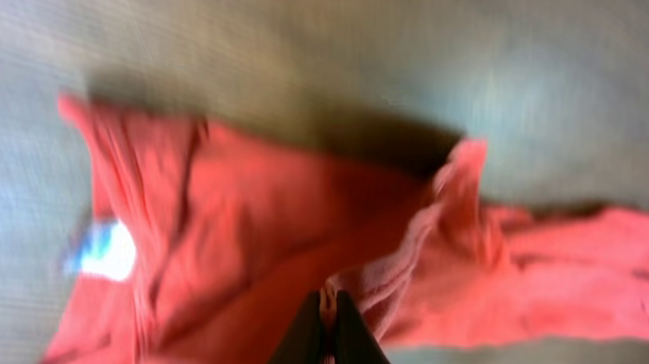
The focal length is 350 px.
Point column 197, row 261 — depth? -> Roughly 18.2cm from the viewpoint.
Of point column 256, row 31 and point column 557, row 314, which is a longer way from the camera? -> Point column 557, row 314 is the farther one.
Is point column 361, row 178 in front of point column 123, row 188, as seen from the camera? Answer yes or no. -> no
What's the length of the vector from point column 256, row 31 to point column 361, row 178? -> Somewhere around 9.6cm.
Guess how far point column 421, row 186 is from the lens. -> Estimated at 21.6cm.
Could you work out the distance between point column 334, row 182 and point column 421, row 186? -> approx 5.9cm
What's the depth of point column 334, row 182 in this frame? -> Its depth is about 19.5cm.
